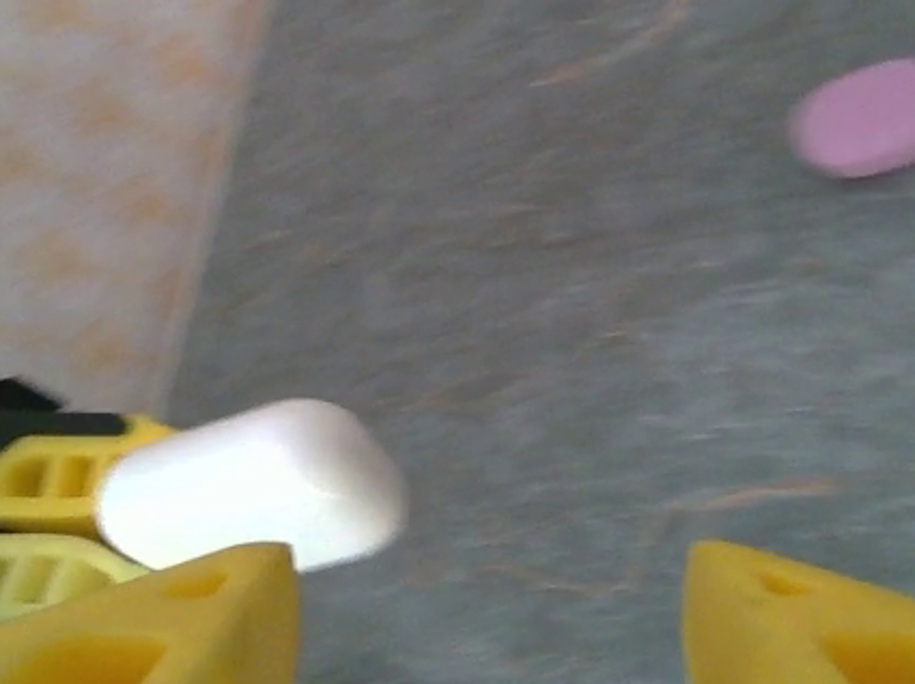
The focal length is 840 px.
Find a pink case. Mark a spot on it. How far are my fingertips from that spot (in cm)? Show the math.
Where the fingertips would meet: at (490, 580), depth: about 9.3 cm
Pink case: at (877, 117), depth: about 34.1 cm
Ahead = object depth - fingertip depth = 34.1 - 9.3 = 24.8 cm
Right of the fingertips: about 15.9 cm
Down from the fingertips: about -9.5 cm
Total distance = sqrt(ahead^2 + right^2 + down^2) = sqrt(24.8^2 + 15.9^2 + (-9.5)^2) = 31.0 cm
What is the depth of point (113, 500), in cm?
17.2
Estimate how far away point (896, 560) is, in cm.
31.8
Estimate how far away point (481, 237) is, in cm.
51.3
